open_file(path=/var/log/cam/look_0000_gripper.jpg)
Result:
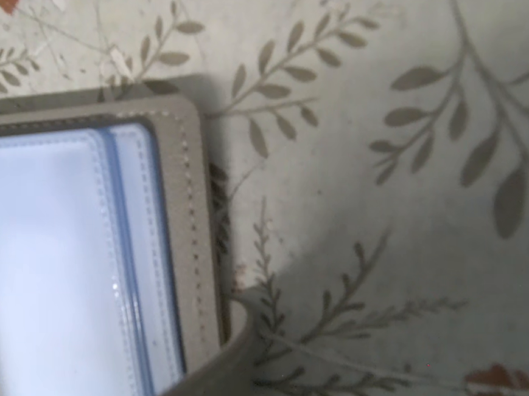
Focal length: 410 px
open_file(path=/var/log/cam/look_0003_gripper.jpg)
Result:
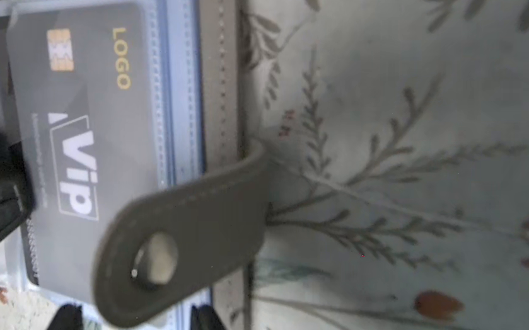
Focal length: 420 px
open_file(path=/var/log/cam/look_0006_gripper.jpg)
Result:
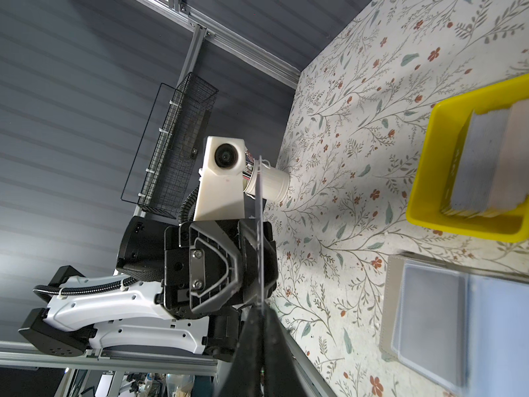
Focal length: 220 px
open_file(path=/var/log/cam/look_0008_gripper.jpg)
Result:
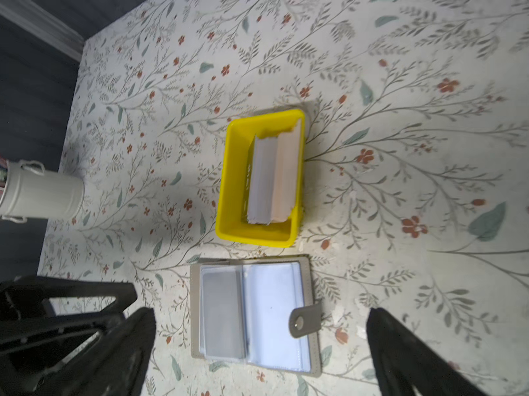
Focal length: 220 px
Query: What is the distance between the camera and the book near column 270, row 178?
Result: 0.224 m
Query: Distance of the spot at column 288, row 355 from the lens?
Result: 0.226 m
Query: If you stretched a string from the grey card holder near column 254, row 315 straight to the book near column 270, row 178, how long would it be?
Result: 0.143 m
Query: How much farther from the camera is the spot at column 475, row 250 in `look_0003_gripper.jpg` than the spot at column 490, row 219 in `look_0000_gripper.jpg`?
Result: 0.029 m
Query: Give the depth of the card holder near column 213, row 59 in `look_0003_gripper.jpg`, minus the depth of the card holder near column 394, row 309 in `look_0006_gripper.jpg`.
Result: -0.156 m
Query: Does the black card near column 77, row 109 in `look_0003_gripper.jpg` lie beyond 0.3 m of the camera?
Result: no
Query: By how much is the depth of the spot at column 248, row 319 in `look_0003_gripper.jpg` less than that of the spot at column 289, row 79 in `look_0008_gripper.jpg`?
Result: 0.158 m
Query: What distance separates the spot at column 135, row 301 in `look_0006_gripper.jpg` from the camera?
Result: 0.304 m
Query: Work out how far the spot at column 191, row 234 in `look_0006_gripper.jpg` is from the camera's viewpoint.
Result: 0.177 m
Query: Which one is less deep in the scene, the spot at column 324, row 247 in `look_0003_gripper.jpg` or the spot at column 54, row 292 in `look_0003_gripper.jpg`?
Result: the spot at column 324, row 247 in `look_0003_gripper.jpg`
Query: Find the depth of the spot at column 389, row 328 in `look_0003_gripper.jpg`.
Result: 0.116 m
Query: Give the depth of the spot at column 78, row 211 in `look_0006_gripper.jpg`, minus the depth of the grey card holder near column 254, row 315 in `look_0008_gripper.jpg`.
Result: 0.396 m
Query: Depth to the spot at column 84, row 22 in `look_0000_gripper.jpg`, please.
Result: 0.084 m
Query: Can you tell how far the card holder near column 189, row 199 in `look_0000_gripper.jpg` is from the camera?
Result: 0.082 m
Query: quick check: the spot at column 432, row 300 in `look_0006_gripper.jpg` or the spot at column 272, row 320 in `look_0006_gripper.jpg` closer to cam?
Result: the spot at column 272, row 320 in `look_0006_gripper.jpg`
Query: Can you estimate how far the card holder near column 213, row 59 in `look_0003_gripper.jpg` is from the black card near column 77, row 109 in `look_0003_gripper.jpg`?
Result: 0.043 m
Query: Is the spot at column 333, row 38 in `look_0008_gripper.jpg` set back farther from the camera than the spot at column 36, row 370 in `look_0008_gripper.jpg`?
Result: yes
